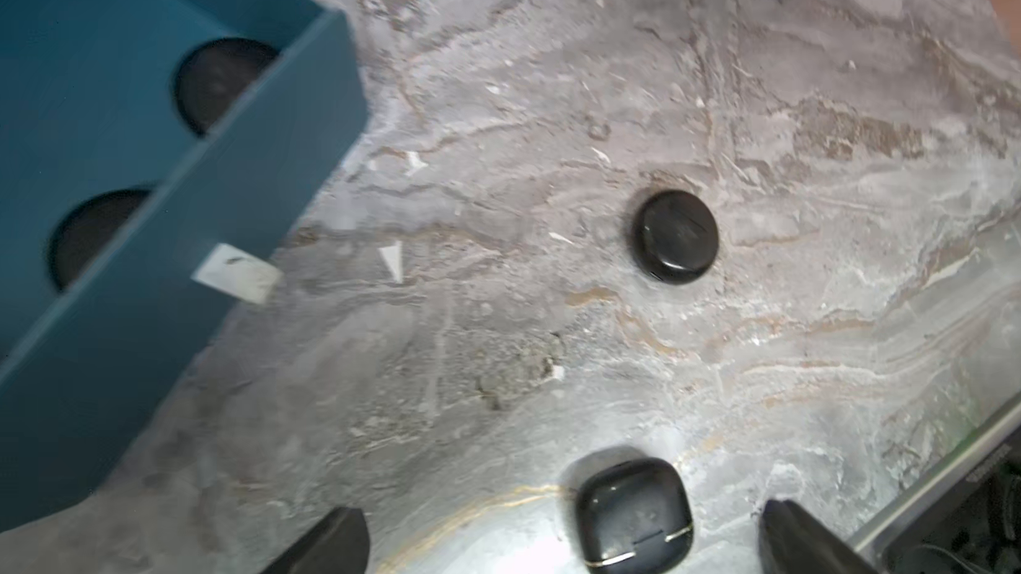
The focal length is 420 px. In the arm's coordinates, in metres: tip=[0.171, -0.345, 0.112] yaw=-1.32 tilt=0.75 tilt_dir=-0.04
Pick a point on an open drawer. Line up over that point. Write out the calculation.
Open drawer: at (139, 302)
Going straight down, the gripper lands at: (506, 456)
Gap right in the picture ~ -0.117 m
Gap up in the picture ~ 0.051 m
Picture right, in the arm's axes = (cos(yaw), sin(yaw)) = (cos(-1.32), sin(-1.32)) = (0.248, -0.969)
Picture up, in the arm's axes = (-sin(yaw), cos(yaw)) = (0.969, 0.248)
Move = gap right * picture right + gap up * picture up = -0.117 * (0.248, -0.969) + 0.051 * (0.969, 0.248) = (0.020, 0.126) m
Target = tip + move = (0.171, -0.345) + (0.020, 0.126) = (0.191, -0.219) m
Distance to move = sqrt(0.020**2 + 0.126**2) = 0.128 m
Lined up to begin with (within 0.02 m)? 0.128 >= 0.02, so no
